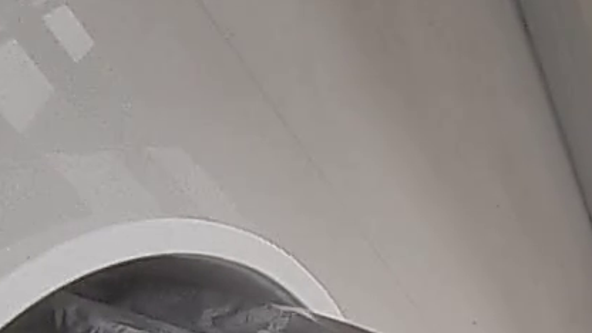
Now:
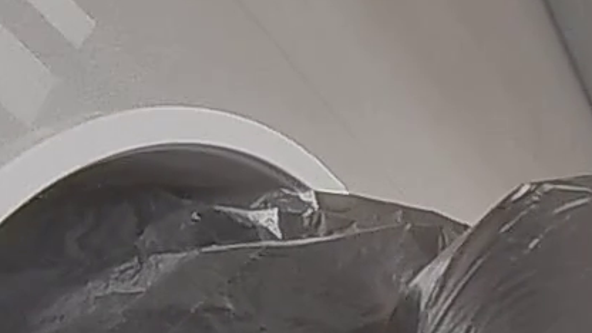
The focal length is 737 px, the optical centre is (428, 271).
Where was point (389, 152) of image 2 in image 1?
[375, 222]
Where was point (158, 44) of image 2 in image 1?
[161, 101]
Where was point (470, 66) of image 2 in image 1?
[463, 141]
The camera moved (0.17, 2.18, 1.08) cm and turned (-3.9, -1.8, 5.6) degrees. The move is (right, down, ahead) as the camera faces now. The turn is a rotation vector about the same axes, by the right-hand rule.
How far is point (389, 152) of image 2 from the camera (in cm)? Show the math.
Match in image 1: (375, 222)
Lens distortion: small
Without the rotation = (375, 222) rotated by (3.9, 1.8, -5.6) degrees = (391, 176)
Shift in y = 176 - 152 = 24 px
Pixels from centre = 176 - 271 = -95 px
Depth = (focal length · move down - pixels from centre · move ahead) / shift = (737 · 2.18 - (-95) · 1.08) / 24 = (1606.66 - (-102.6)) / 24 = 1709.26 / 24 = 71.2 cm
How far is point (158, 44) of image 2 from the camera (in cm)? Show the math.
Match in image 1: (161, 101)
Lens distortion: too large to triangulate
Estimated depth ≈ 48.2 cm
